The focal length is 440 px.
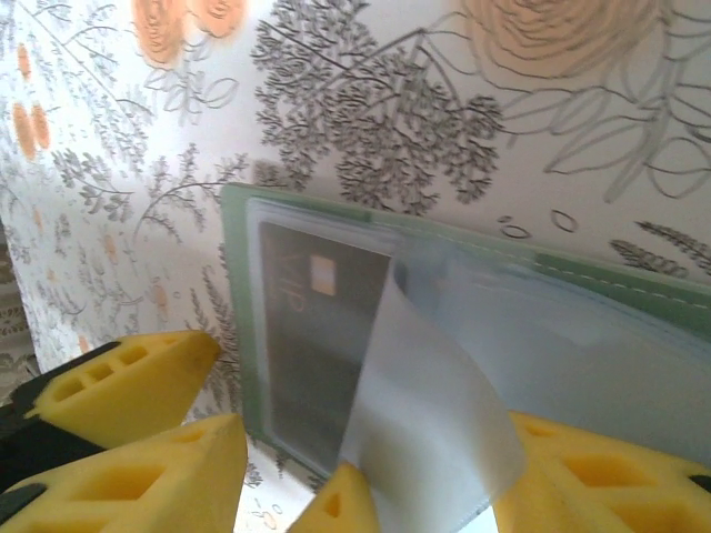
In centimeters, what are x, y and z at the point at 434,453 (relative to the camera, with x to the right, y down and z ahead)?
(1.8, 4.4, 10.2)

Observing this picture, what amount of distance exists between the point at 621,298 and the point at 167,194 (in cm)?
17.8

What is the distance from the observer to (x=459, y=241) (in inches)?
3.78

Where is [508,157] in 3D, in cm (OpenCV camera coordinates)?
(3.2, -2.3, 9.1)

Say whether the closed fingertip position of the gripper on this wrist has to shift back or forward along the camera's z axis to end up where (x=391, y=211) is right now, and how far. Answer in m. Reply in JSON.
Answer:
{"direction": "forward", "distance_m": 0.021}

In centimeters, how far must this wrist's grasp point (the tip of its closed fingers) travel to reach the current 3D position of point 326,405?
4.8

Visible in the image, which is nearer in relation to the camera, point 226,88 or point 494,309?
point 494,309

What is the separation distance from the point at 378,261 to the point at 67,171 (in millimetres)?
251

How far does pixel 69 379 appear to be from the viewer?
0.16 m

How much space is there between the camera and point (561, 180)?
85 mm

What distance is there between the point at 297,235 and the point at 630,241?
82mm

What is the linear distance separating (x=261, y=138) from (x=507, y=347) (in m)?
0.10

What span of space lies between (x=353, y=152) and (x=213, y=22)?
0.239ft

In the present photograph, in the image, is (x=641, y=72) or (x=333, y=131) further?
(x=333, y=131)

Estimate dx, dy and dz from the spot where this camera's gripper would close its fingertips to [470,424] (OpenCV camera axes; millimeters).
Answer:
(23, -1, 1)

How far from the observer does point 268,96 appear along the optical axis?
0.13 meters

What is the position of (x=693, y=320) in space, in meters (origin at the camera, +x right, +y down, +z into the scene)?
(0.058, 0.009, 0.074)

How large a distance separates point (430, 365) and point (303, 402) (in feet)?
0.21

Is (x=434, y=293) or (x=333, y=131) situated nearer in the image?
(x=434, y=293)

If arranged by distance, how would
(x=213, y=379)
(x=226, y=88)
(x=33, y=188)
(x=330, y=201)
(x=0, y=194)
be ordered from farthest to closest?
(x=0, y=194) > (x=33, y=188) > (x=213, y=379) > (x=226, y=88) > (x=330, y=201)

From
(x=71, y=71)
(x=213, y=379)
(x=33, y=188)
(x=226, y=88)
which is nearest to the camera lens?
(x=226, y=88)

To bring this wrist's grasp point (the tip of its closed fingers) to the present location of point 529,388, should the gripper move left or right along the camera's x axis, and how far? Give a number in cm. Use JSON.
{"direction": "right", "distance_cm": 3.5}

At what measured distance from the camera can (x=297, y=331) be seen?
13.8 cm

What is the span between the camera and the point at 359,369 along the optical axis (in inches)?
4.89

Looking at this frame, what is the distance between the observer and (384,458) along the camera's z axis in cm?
11.4

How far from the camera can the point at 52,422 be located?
0.469 ft

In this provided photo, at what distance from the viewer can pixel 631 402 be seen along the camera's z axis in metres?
0.08
